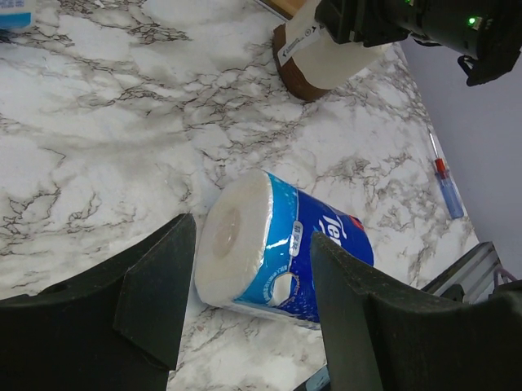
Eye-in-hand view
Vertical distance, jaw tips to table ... 139 mm
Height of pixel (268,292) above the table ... 88 mm
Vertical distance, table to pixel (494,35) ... 225 mm
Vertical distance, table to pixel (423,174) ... 0 mm
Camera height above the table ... 262 mm
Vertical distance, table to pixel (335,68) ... 72 mm
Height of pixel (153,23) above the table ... 0 mm
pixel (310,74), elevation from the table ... 44 mm
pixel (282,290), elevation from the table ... 91 mm
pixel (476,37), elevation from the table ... 218 mm
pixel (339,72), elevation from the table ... 70 mm
